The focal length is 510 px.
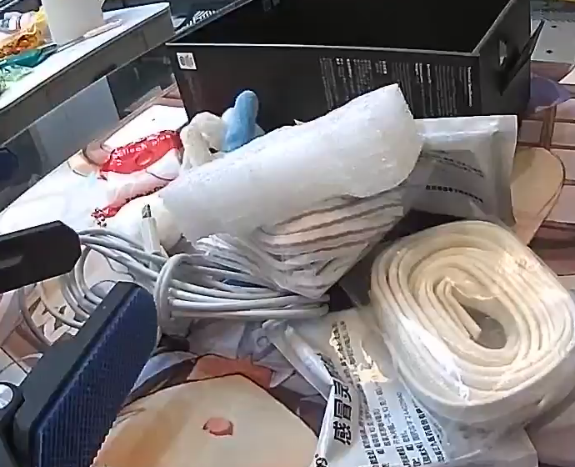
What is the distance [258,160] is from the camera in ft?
0.507

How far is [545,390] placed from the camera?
0.119 metres

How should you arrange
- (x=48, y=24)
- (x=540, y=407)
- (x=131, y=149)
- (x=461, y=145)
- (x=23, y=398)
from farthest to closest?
(x=48, y=24) > (x=131, y=149) > (x=461, y=145) > (x=540, y=407) > (x=23, y=398)

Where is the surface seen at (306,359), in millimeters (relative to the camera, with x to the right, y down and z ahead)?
(5, 40, 160)

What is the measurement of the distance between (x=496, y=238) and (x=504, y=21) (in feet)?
0.350

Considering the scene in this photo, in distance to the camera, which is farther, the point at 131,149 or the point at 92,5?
the point at 92,5

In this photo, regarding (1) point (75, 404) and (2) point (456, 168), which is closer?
(1) point (75, 404)

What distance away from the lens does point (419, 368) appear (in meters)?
0.138

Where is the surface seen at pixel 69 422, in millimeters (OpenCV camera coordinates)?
(-37, 32, 77)

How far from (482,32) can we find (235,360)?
0.229m

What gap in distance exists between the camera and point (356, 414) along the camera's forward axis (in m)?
0.146

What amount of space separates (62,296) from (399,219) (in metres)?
0.166

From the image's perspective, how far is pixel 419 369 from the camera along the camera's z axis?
0.453ft

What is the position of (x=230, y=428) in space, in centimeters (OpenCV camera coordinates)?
(-2.1, 6.6, 16.4)

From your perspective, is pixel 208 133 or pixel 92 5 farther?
pixel 92 5

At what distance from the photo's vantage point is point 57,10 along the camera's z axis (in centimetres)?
105.4

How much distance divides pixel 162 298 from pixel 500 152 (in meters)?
0.126

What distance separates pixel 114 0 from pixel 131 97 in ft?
9.404

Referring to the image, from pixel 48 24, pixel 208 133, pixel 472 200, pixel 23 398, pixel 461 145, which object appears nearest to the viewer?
pixel 23 398

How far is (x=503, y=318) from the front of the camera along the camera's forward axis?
0.143 meters

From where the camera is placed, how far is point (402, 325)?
14.9 centimetres

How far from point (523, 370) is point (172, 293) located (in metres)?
0.117

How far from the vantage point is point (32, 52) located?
111.7cm
